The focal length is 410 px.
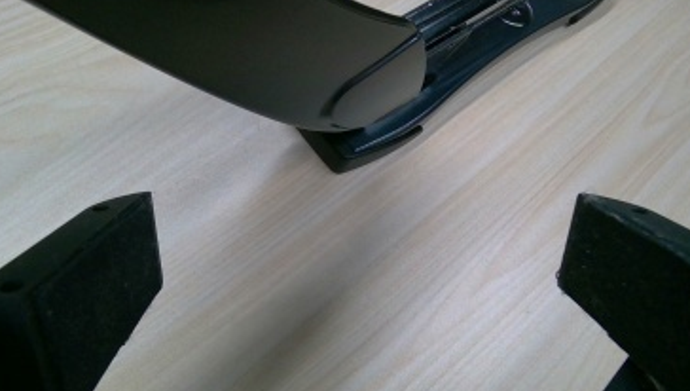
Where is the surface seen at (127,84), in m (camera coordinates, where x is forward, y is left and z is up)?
(0.188, 0.100, 0.051)

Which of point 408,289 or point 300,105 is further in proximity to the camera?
point 408,289

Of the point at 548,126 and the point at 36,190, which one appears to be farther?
the point at 548,126

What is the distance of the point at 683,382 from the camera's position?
68mm

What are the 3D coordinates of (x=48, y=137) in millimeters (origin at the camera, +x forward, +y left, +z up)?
(172, 127, 25)

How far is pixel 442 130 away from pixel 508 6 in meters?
0.066

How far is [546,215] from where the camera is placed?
0.677 ft

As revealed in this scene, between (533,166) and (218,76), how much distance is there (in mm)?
183

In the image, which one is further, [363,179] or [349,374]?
[363,179]

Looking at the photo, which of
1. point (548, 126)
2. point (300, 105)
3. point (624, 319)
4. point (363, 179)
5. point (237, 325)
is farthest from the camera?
point (548, 126)

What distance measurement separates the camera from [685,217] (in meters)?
0.223

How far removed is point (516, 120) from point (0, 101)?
246 mm

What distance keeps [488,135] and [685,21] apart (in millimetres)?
184

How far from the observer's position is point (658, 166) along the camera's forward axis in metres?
0.232

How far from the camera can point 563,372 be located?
0.179m

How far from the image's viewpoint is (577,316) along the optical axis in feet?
0.623

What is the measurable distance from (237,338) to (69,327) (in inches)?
4.05

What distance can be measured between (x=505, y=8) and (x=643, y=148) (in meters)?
0.114

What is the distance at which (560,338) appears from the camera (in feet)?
0.605

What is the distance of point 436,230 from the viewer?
19.2 centimetres

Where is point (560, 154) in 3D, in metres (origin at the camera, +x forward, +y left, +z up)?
(0.222, -0.114, 0.021)

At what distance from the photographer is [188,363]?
15.2 cm

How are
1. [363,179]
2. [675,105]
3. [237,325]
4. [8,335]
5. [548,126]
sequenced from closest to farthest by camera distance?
[8,335]
[237,325]
[363,179]
[548,126]
[675,105]
